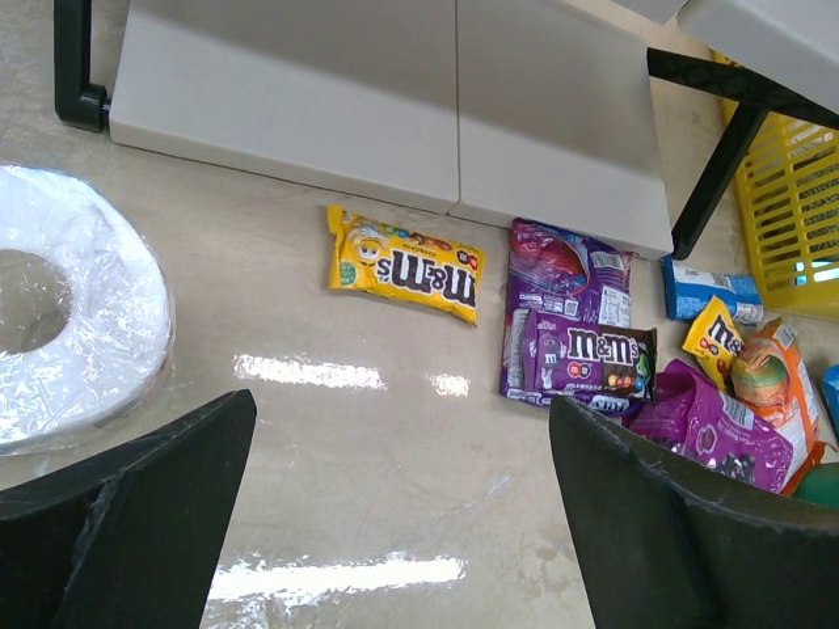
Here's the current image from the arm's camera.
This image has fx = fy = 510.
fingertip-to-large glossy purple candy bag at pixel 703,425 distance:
34.1 centimeters.
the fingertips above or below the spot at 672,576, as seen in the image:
Above.
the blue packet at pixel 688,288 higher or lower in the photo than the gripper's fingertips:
Higher.
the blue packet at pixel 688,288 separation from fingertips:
43.0 centimeters.
